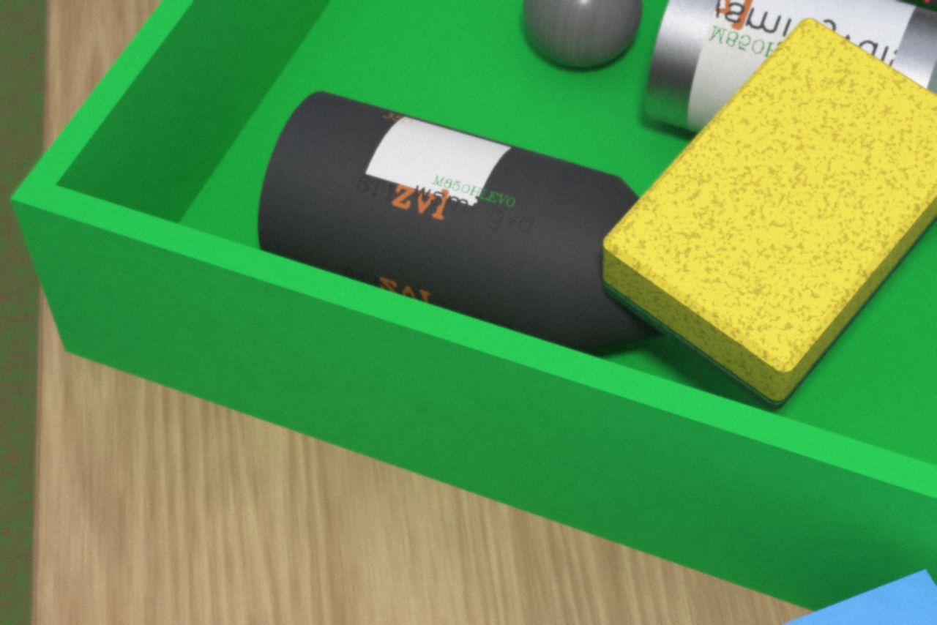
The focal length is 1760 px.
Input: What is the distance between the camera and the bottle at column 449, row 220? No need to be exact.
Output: 53 cm
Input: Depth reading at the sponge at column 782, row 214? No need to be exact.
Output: 49 cm
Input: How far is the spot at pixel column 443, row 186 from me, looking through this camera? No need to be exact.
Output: 53 cm
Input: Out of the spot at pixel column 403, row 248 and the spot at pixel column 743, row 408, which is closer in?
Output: the spot at pixel column 743, row 408
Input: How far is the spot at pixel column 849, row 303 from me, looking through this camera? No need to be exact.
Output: 48 cm
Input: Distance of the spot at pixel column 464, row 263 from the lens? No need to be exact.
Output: 53 cm
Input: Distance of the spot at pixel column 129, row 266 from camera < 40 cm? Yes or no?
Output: no
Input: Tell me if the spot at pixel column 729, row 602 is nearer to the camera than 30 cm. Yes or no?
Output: no
